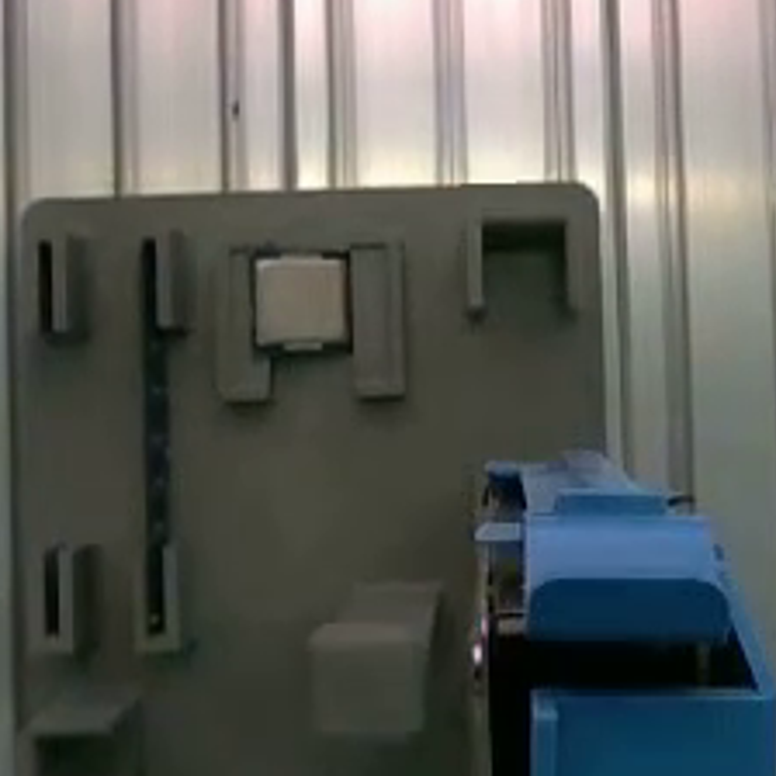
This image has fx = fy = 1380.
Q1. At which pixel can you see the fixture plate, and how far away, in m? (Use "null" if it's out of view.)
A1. (x=310, y=497), 0.490 meters

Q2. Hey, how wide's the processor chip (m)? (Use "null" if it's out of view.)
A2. Somewhere near 0.033 meters.

